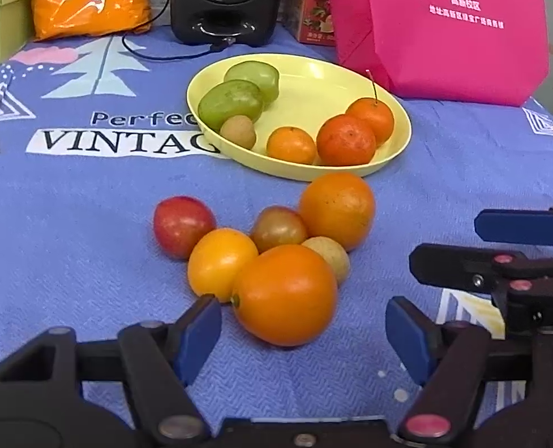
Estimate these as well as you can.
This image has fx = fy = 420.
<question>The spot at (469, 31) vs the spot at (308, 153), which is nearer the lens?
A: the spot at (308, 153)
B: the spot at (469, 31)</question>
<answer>A</answer>
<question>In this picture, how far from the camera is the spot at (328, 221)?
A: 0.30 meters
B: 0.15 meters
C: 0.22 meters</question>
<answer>C</answer>
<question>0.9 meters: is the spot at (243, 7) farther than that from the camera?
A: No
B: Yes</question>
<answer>A</answer>
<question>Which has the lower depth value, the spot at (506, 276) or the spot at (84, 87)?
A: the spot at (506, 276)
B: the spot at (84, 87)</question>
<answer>A</answer>
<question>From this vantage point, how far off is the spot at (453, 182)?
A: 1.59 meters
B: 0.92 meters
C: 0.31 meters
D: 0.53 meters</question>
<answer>C</answer>
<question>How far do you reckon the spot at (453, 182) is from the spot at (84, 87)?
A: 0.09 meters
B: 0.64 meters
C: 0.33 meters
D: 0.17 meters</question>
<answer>C</answer>
